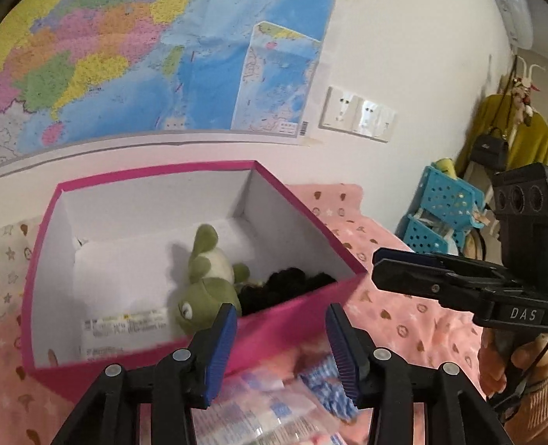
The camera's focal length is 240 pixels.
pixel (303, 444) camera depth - 12.8 cm
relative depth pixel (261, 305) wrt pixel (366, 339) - 16.0 cm
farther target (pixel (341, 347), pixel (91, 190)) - pixel (91, 190)
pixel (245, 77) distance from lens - 31.0 cm
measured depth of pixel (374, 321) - 28.8 cm
